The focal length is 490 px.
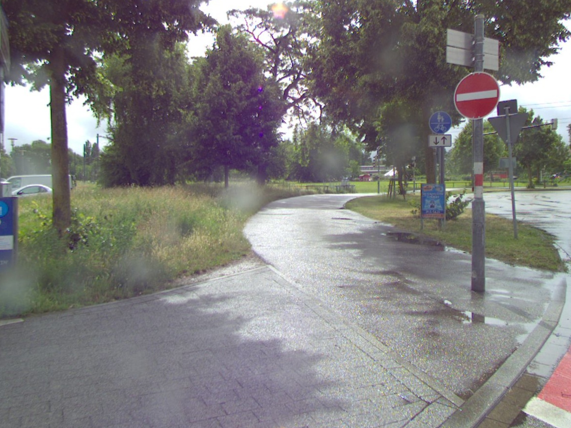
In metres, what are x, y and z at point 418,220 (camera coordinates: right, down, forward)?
(4.06, 0.17, 15.21)

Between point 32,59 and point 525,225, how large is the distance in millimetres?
12458

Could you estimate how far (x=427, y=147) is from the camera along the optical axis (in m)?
16.2

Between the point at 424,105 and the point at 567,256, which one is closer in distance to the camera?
the point at 567,256

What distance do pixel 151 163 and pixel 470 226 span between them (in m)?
22.1

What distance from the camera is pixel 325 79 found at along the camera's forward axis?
626 inches

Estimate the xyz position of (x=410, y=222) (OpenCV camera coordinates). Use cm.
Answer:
(366, 22, 1460)

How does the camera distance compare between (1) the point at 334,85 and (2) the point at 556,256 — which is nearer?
(2) the point at 556,256

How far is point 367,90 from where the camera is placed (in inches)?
543

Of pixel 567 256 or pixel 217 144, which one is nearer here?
pixel 567 256

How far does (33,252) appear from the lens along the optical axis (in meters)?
7.22

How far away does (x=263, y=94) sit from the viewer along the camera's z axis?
1005 inches

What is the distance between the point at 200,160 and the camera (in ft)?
85.3

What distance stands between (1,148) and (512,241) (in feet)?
31.9

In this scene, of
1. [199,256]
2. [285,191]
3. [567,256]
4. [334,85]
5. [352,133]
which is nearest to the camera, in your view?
[199,256]

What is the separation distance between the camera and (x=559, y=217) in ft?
54.9

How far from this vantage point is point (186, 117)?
24445mm

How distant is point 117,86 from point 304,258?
6.05m

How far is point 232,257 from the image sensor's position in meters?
8.58

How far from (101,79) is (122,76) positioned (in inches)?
67.1

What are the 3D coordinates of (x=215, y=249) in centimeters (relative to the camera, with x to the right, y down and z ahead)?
(-129, 62, 896)

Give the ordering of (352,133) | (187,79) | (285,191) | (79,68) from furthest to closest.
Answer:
(352,133), (285,191), (187,79), (79,68)

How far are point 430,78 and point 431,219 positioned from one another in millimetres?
4388
